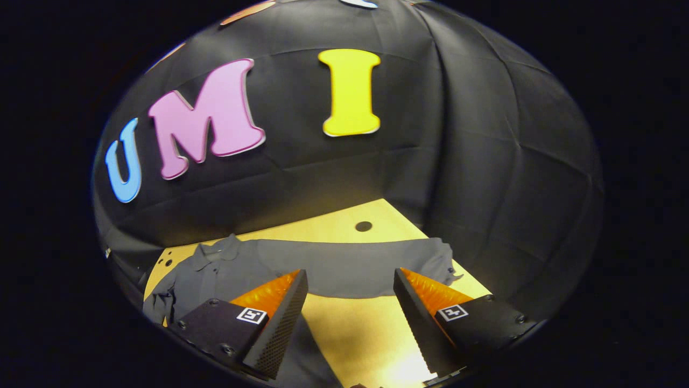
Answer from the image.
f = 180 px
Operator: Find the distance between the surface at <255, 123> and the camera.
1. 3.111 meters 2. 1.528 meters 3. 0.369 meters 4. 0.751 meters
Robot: 3.
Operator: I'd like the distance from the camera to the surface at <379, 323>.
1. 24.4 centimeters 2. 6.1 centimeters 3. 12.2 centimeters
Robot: 1.
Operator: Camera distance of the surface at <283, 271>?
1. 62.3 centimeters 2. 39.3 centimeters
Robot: 2.
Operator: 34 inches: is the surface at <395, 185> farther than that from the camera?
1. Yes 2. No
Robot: 2.
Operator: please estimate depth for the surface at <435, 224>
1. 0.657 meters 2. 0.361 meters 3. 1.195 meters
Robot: 1.
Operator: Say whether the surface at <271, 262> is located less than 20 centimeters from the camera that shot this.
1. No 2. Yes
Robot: 1.
